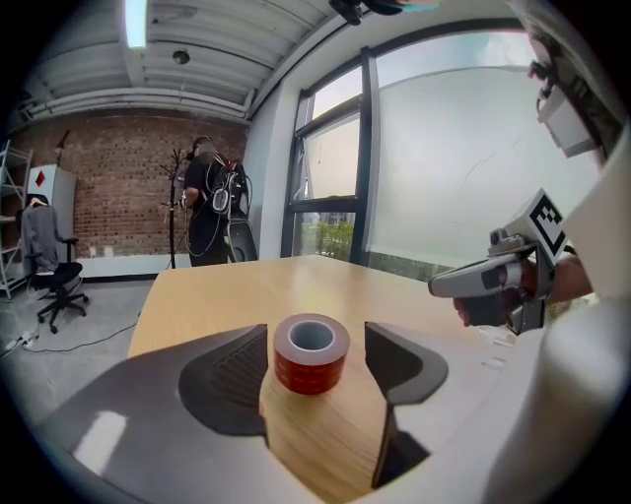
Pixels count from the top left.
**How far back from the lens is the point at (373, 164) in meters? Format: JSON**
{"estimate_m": 0.840}

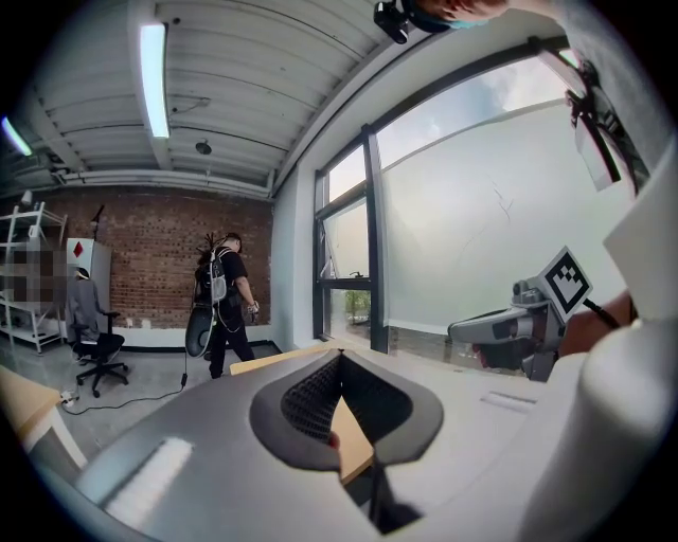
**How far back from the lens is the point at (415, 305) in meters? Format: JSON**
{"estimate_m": 1.008}

